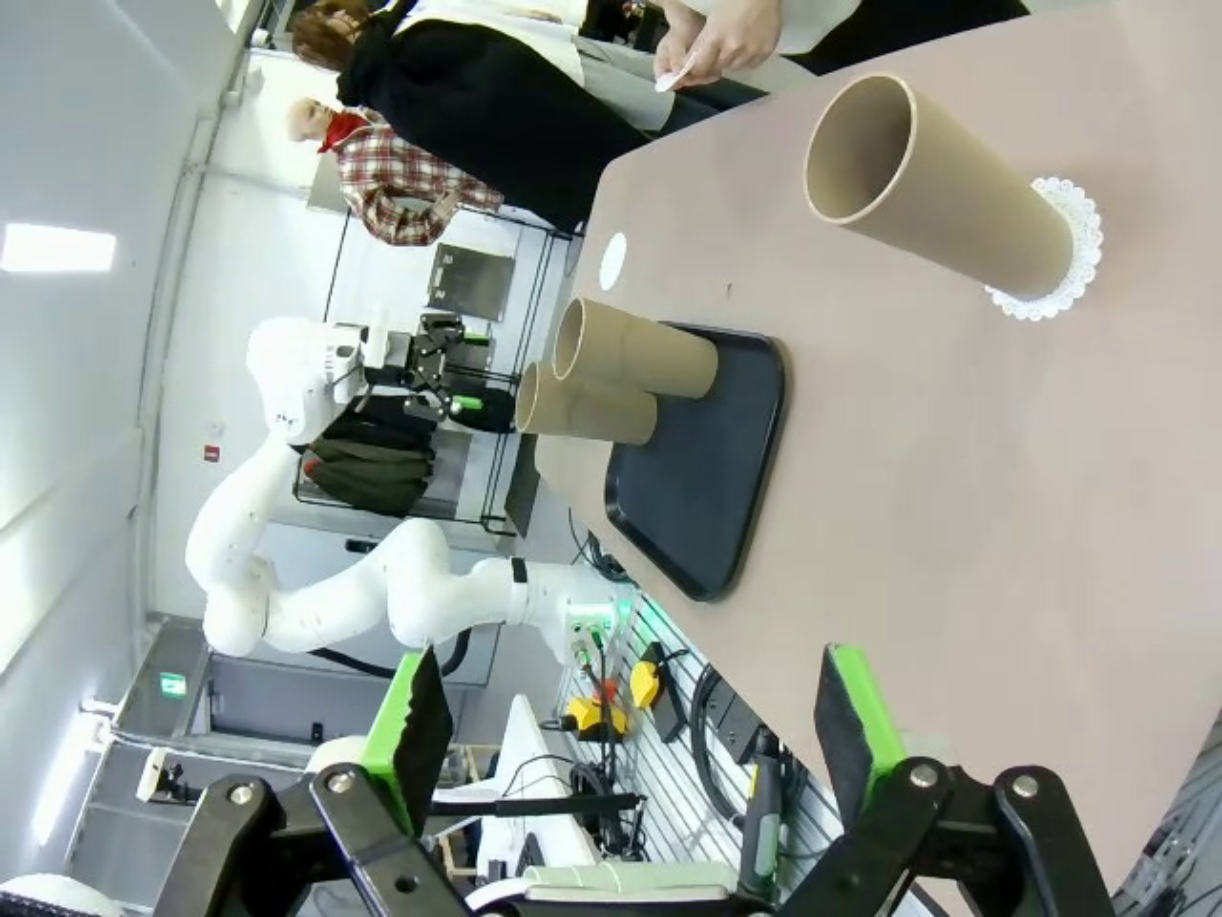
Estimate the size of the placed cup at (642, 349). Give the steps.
Actual size ≈ 17.2 cm
Edges: (555, 336), (716, 360)
Size in pixels = √((716 - 555)² + (360 - 336)²) = 163 px
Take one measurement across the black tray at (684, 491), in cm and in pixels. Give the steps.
Actual size ≈ 26.4 cm
Edges: (660, 567), (728, 330)
Size in pixels = √((728 - 660)² + (567 - 330)²) = 247 px
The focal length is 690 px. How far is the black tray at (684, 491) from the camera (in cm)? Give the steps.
Depth = focal length · actual size / size in pixels = 690 · 26.4 / 247 = 73.7 cm
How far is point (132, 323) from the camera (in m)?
3.197
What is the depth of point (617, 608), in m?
1.153
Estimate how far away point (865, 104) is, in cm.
31.8
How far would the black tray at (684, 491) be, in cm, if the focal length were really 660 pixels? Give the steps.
Depth = focal length · actual size / size in pixels = 660 · 26.4 / 247 = 70.5 cm
